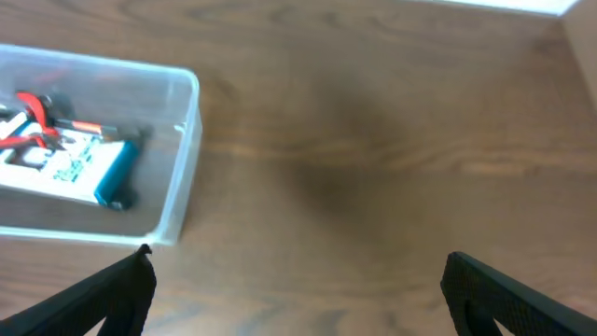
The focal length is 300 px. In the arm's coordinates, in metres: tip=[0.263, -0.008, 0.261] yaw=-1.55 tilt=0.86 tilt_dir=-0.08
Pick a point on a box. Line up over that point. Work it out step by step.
Box: at (113, 91)
Where the gripper would land: (270, 297)
Gap right in the image ≈ -0.193 m
Gap up in the image ≈ 0.215 m
Image right, in the arm's axes = (cos(yaw), sin(yaw)) = (cos(-1.55), sin(-1.55)) = (0.021, -1.000)
Image up, in the arm's axes = (-sin(yaw), cos(yaw)) = (1.000, 0.021)
Move = gap right * image right + gap up * image up = -0.193 * (0.021, -1.000) + 0.215 * (1.000, 0.021) = (0.211, 0.198) m
New position = tip + move = (0.263, -0.008) + (0.211, 0.198) = (0.474, 0.190) m
Length of the move = sqrt(0.211^2 + 0.198^2) = 0.289 m
Lined up already (within 0.02 m)? 0.289 >= 0.02, so no
